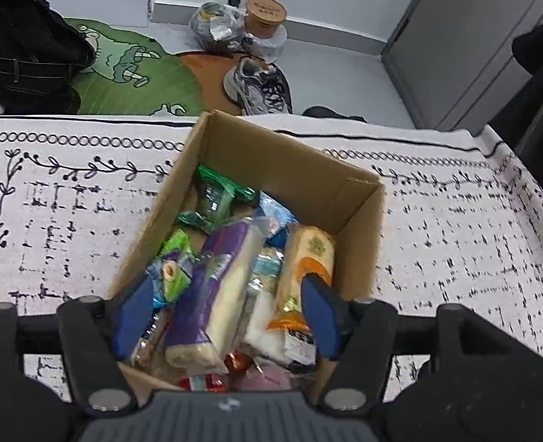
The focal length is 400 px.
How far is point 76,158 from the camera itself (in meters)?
0.34

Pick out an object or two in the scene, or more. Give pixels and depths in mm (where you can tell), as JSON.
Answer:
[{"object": "green wrapper", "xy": [215, 198], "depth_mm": 337}, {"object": "small green packet", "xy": [172, 263], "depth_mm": 267}, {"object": "purple-and-cream packet", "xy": [215, 295], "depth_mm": 262}, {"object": "cardboard box", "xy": [345, 203], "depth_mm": 343}, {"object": "patterned cloth", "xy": [42, 214], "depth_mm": 311}, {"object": "orange-labelled packet", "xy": [303, 268]}]

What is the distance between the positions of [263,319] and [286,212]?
0.10m

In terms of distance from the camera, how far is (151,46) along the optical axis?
1.11m

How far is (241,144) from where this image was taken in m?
0.32

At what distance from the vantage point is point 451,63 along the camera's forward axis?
46.52 inches

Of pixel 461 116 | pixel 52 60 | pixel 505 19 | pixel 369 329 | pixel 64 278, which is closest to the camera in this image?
pixel 369 329

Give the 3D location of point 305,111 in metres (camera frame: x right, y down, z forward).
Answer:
(0.100, -0.309, 1.116)

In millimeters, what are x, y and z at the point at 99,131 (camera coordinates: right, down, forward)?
(-169, -88, 365)

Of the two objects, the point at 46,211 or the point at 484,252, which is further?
the point at 484,252

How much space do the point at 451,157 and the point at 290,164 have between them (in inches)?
11.75

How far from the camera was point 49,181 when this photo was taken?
1.068 feet

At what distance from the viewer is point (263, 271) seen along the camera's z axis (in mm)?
312

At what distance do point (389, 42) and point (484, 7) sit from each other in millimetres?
511

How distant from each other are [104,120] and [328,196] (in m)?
0.23

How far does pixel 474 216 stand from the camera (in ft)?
1.54

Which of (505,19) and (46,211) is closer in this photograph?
(46,211)

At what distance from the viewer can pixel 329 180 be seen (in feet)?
1.08
